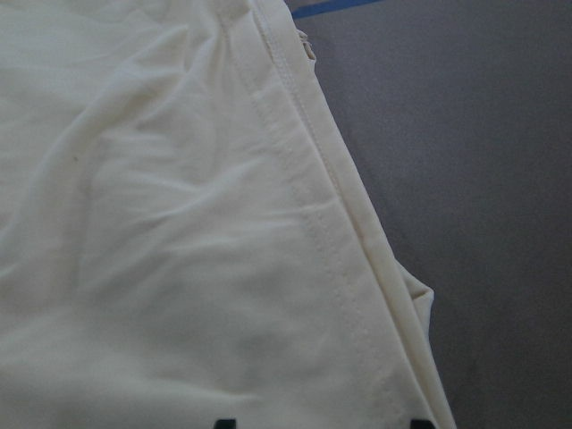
the point at (13, 290) camera depth	18.6 centimeters
the point at (505, 206) distance from lens	19.1 centimeters
depth of the point at (70, 340)	18.2 centimeters
which nearer the point at (255, 124) or the point at (114, 17)	the point at (255, 124)
